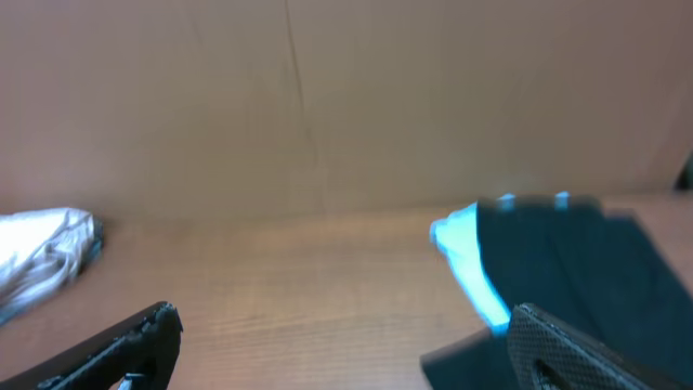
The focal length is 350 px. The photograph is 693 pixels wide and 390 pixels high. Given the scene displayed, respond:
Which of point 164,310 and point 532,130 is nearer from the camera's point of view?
point 164,310

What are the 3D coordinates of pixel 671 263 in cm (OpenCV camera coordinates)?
(47.4, 10.1, 50.1)

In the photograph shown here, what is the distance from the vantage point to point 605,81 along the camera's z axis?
0.53m

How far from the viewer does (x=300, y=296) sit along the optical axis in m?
0.55

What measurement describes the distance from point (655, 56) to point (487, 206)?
0.32 metres

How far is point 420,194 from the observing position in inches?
26.55

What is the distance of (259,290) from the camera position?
0.57m

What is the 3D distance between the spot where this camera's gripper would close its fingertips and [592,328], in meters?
0.45

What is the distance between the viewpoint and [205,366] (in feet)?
1.53

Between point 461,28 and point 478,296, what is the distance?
38.1 cm

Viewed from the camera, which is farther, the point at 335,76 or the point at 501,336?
the point at 335,76

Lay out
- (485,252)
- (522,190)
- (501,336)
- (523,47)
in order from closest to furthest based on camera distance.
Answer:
(501,336) < (523,47) < (485,252) < (522,190)

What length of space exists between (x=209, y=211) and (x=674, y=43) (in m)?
0.83

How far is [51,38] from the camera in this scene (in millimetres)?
542

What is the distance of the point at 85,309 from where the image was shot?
595 millimetres

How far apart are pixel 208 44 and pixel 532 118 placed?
0.53 meters

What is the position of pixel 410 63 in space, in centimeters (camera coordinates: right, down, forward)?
(10.3, -19.7, 53.0)

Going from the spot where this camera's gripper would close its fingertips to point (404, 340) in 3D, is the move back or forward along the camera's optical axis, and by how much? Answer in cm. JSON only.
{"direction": "forward", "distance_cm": 36.4}

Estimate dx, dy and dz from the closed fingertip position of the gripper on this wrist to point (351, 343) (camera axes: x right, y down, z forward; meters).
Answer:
(0.011, 0.165, 0.372)

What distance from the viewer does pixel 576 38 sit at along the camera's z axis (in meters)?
0.49

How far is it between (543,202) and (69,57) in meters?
0.86

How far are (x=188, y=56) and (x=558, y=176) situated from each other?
0.66 meters

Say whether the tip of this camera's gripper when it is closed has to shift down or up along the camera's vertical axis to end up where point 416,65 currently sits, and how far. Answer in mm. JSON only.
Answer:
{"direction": "up", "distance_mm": 229}

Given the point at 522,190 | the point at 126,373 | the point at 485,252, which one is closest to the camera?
the point at 126,373

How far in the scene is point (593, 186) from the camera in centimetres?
64.1

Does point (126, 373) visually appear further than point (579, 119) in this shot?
No

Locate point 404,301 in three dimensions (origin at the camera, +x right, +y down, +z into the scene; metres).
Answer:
(0.090, 0.158, 0.515)
